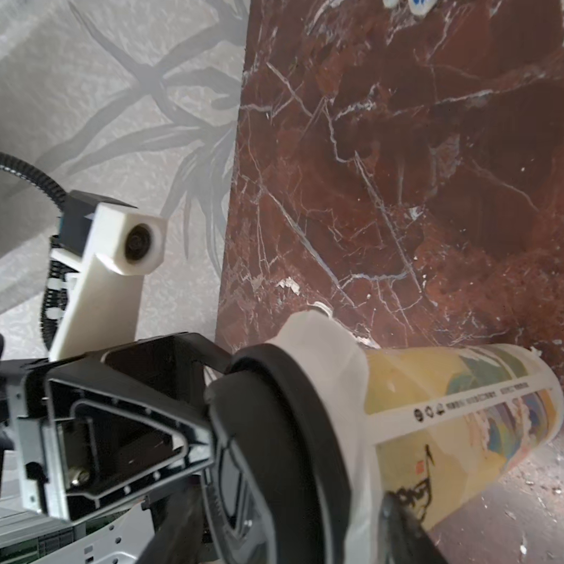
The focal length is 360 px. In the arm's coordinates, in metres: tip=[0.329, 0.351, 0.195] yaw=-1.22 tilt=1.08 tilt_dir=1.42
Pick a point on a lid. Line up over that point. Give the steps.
Lid: pixel (273, 477)
Going straight down, the gripper lands at: (389, 469)
Offset right in the image ≈ -0.007 m
Offset up in the image ≈ 0.005 m (as if seen from straight overhead; perspective puts the point's pixel below the landing spot)
Image right, in the arm's axes = (cos(yaw), sin(yaw)) = (cos(-1.22), sin(-1.22)) = (0.344, -0.939)
Image up, in the arm's axes = (-sin(yaw), cos(yaw)) = (0.939, 0.344)
Move = offset right × image right + offset up × image up = -0.007 × (0.344, -0.939) + 0.005 × (0.939, 0.344) = (0.002, 0.008) m
New position = tip + move = (0.329, 0.351) + (0.002, 0.008) = (0.331, 0.359) m
Distance to move = √(0.002² + 0.008²) = 0.008 m
Lined up before the move (within 0.02 m)? 0.008 < 0.02, so yes
